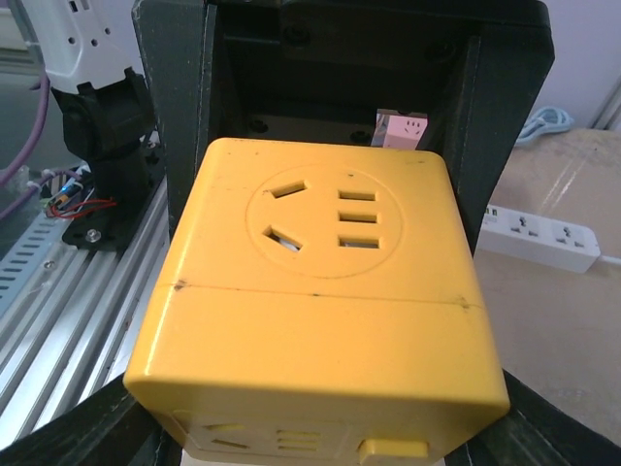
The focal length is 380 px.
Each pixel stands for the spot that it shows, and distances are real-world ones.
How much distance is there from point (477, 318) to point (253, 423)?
0.136ft

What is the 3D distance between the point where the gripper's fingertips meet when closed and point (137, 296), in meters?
0.334

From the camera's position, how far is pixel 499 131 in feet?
0.302

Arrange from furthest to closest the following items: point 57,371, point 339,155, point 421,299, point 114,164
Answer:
point 114,164, point 57,371, point 339,155, point 421,299

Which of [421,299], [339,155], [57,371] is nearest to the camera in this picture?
[421,299]

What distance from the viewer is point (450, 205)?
0.079 m

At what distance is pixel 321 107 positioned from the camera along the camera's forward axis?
0.448 ft

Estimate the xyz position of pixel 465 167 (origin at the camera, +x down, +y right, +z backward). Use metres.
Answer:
(-0.015, 0.038, -0.092)

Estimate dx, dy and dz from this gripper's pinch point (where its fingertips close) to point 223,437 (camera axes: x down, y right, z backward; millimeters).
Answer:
(6, -17, 24)

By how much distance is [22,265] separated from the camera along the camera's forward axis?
388mm

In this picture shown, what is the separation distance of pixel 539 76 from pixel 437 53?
26 millimetres

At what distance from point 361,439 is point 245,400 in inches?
1.00

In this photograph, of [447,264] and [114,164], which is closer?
[447,264]

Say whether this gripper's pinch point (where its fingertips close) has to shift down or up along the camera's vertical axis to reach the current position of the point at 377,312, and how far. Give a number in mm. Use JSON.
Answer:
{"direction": "up", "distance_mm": 20}

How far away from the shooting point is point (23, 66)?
70.0 cm

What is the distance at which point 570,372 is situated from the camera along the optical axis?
344 mm

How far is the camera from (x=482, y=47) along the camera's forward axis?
9.2cm

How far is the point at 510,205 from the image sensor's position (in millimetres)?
508

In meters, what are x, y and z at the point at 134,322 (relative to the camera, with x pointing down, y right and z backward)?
(0.087, -0.167, -0.357)

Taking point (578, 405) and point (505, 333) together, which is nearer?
point (578, 405)

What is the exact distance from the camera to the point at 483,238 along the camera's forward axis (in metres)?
0.434

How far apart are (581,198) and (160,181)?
0.578 metres

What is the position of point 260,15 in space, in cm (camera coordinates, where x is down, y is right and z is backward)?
(-6.1, -1.4, -10.6)

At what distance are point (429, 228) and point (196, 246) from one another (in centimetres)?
4.4

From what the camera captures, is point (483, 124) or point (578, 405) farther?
point (578, 405)

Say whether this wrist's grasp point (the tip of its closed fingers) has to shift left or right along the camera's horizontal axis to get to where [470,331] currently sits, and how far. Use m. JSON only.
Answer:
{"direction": "right", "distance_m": 0.025}

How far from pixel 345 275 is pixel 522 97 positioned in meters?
0.067
